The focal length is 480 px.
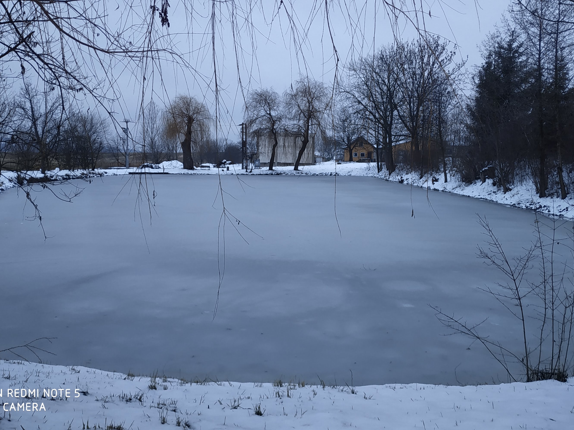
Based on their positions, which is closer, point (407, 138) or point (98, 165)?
point (407, 138)

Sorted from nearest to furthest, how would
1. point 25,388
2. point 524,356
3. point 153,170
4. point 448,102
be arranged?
1. point 448,102
2. point 153,170
3. point 25,388
4. point 524,356

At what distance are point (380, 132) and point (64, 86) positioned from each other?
3323mm

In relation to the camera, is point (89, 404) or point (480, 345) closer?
point (89, 404)

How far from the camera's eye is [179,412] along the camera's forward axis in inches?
111

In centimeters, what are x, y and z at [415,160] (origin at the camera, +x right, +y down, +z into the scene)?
(58, -24, 211)

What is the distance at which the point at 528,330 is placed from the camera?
5.36m

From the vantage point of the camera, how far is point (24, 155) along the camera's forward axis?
12.1 feet

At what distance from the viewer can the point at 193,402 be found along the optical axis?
3117 mm

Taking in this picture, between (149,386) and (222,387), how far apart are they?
52 centimetres

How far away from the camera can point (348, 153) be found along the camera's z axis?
226ft

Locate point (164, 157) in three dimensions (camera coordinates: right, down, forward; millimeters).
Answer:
(-565, -270, 2281)

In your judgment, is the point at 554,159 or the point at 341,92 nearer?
the point at 341,92

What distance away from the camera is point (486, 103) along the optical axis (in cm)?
410

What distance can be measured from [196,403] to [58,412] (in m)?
0.85

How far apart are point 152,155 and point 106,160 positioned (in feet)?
1.85

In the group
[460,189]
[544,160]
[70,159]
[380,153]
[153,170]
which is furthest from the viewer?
[380,153]

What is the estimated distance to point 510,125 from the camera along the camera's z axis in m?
16.7

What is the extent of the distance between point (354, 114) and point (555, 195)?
15.0 metres

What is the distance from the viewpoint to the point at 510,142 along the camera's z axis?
16.8 meters

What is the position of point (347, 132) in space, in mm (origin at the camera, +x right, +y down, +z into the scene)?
(424, -575, 3323)

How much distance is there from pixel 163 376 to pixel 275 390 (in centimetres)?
121

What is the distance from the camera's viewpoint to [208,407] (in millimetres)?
3002
